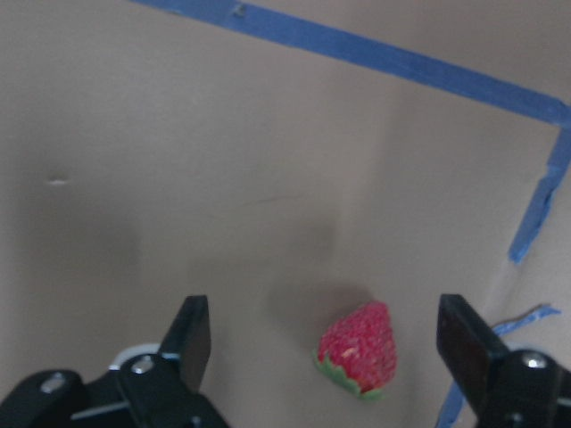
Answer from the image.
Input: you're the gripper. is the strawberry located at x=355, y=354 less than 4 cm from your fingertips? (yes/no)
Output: yes
